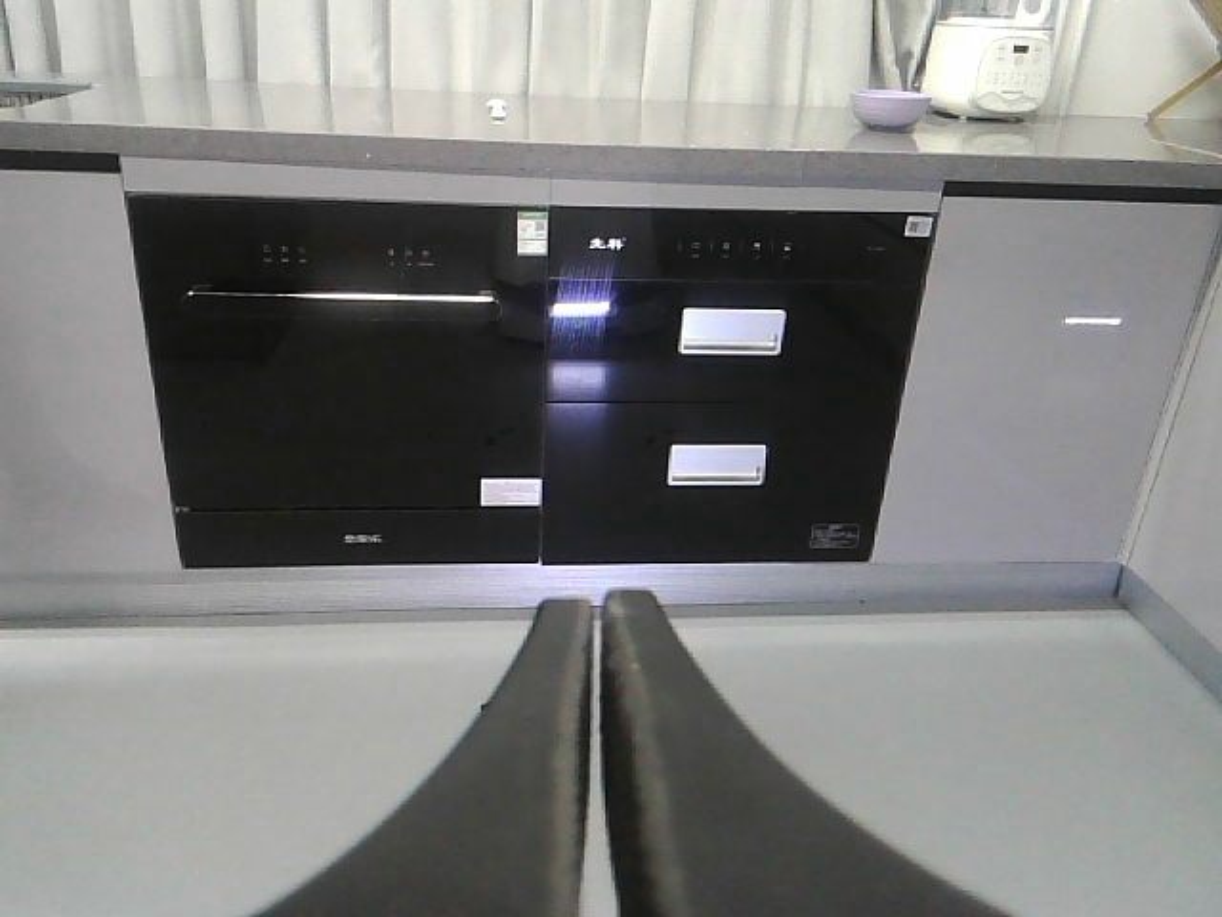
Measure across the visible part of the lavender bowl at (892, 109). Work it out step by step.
True size ≈ 11.4 cm
Opposite edges: (854, 109), (927, 109)
Size in the image = 927 - 854 = 73 px
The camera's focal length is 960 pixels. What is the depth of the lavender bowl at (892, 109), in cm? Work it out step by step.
Depth = focal length * true size / size in the image = 960 * 11.4 / 73 = 149.9 cm
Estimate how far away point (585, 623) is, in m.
0.11
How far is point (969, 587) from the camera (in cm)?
176.0
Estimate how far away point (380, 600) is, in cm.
166.1
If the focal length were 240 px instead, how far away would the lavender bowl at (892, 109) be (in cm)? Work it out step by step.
Depth = focal length * true size / size in the image = 240 * 11.4 / 73 = 37.5 cm
